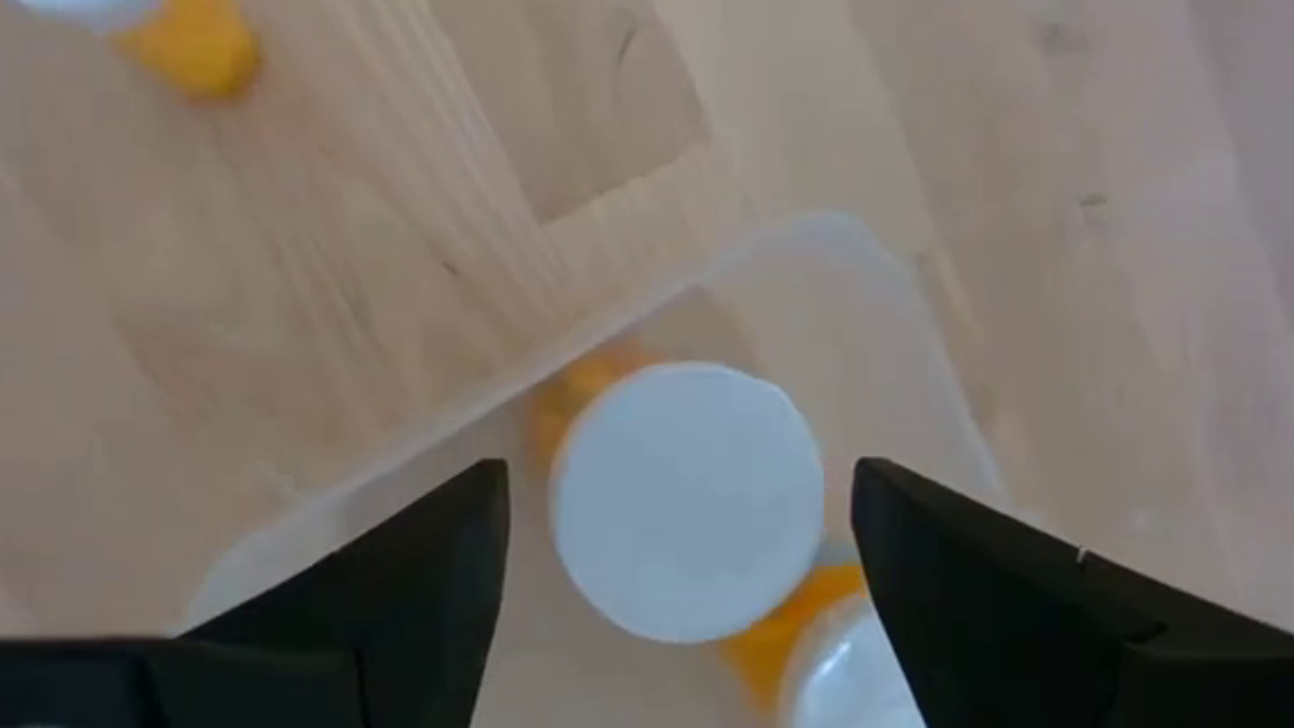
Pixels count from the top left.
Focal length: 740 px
estimated width of the white cap near (688, 466) - 4.5 centimeters
